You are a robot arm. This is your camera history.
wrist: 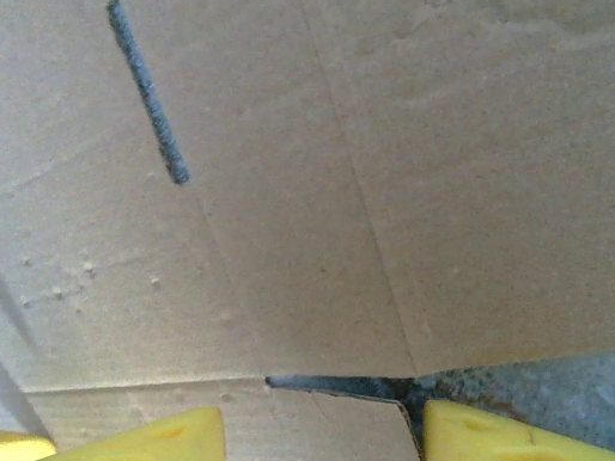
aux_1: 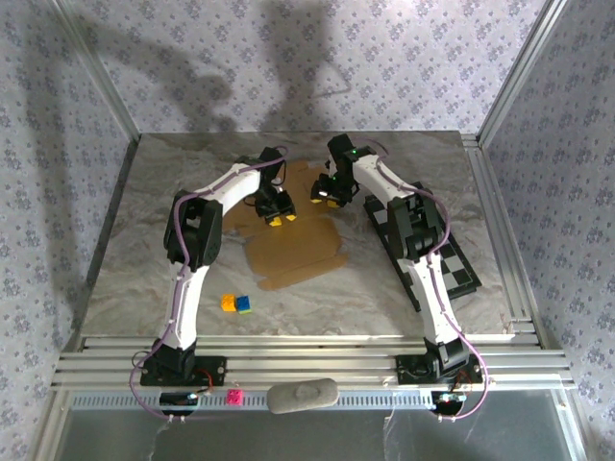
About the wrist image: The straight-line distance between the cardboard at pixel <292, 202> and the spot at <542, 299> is 5 centimeters.
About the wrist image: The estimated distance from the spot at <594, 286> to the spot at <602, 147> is 2 centimeters.
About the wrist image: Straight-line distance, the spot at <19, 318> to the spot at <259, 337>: 10 centimeters.
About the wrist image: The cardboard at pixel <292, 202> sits 10 centimeters from the camera.
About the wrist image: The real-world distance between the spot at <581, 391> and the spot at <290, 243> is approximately 6 centimeters.
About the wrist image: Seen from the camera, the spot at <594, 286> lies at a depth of 7 centimeters.
